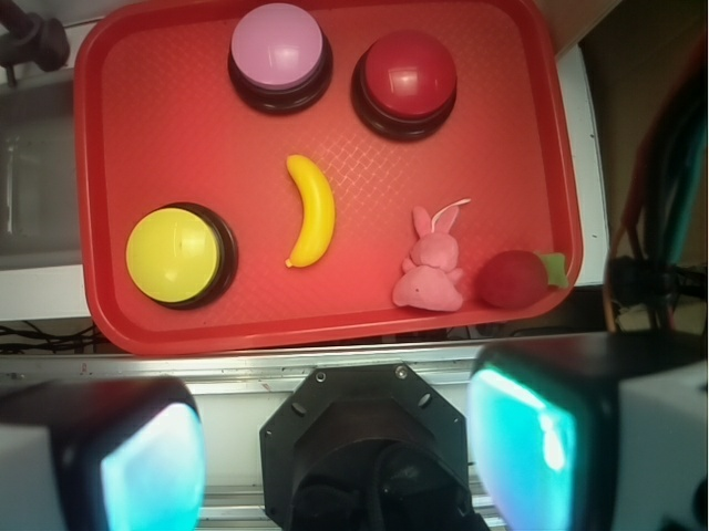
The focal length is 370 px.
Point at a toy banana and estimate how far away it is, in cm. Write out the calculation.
Position in the image: (311, 210)
Edges: (310, 265), (312, 161)
Apparent size = sqrt((312 - 310)**2 + (265 - 161)**2) = 104 px
Physical size ~ 8.1 cm
Depth = focal length * physical size / apparent size = 370 * 8.1 / 104 = 28.8 cm
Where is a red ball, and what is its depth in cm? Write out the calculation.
Position in the image: (512, 279)
Edges: (473, 285), (547, 275)
Apparent size = sqrt((547 - 473)**2 + (285 - 275)**2) = 75 px
Physical size ~ 5.5 cm
Depth = focal length * physical size / apparent size = 370 * 5.5 / 75 = 27.1 cm
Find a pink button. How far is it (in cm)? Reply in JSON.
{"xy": [278, 50], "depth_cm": 26.8}
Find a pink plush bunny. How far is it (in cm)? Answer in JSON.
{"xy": [430, 270], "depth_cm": 27.1}
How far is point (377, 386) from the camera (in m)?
0.264
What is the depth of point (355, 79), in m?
0.291
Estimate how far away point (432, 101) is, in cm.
27.3
